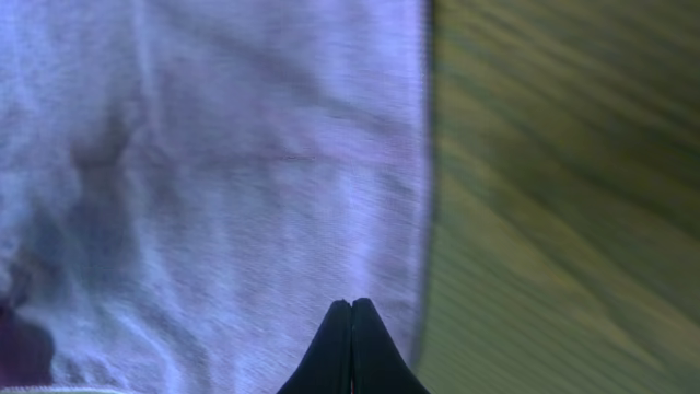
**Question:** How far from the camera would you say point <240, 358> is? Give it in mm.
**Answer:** About 202 mm.

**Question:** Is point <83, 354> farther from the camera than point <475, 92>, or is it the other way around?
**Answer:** Point <83, 354>.

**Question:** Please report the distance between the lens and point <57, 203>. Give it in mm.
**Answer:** About 224 mm.

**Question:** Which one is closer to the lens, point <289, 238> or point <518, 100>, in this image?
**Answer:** Point <518, 100>.

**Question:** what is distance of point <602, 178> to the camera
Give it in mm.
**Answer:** About 139 mm.

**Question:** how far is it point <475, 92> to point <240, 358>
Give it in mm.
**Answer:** About 186 mm.

